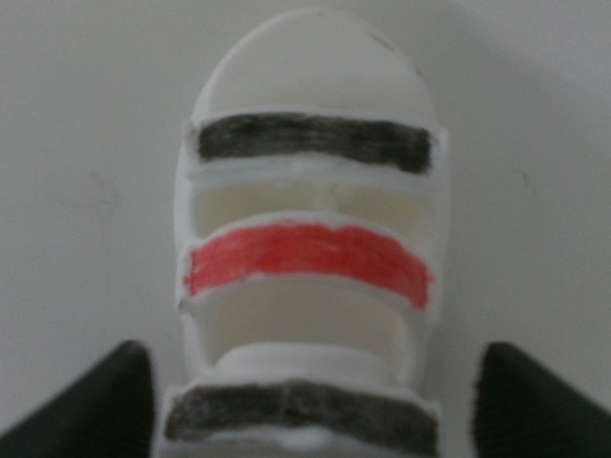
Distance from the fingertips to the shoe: 1.4 in.
